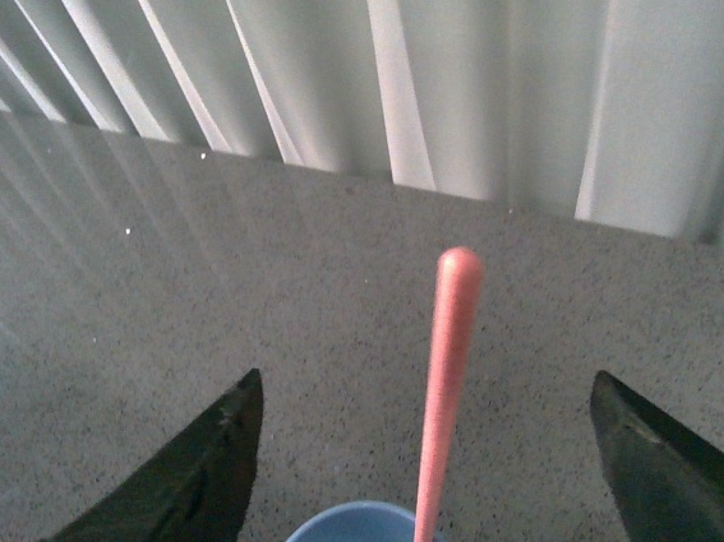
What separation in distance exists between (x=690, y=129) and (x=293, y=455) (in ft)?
1.179

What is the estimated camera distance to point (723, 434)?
290 mm

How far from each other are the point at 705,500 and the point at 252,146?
0.634m

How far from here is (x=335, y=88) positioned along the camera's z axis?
520 millimetres

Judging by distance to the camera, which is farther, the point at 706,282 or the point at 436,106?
the point at 436,106

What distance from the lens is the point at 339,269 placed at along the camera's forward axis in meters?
0.467

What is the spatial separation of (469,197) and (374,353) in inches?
8.15

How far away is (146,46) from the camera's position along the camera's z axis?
61.7cm

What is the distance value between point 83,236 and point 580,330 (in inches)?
21.86

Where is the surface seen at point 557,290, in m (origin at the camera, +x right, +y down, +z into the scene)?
(0.153, 0.015, 0.393)

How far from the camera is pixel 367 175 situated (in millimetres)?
596

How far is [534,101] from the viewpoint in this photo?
1.483 ft

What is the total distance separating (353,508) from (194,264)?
1.234ft

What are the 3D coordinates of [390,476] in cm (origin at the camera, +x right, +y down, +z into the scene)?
(1.8, 12.9, 31.8)

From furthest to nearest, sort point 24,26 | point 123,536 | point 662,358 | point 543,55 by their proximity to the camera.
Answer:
1. point 24,26
2. point 543,55
3. point 662,358
4. point 123,536

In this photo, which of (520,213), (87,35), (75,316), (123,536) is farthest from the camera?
(87,35)

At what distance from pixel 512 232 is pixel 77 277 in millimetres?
455

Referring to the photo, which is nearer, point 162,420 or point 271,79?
point 162,420

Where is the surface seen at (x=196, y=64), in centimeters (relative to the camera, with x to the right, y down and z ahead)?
(-18.8, -23.4, 57.6)

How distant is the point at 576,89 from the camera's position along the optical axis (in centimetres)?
39.1

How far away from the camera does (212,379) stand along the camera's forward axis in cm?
40.7

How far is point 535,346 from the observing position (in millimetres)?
362

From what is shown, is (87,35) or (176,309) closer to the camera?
(176,309)
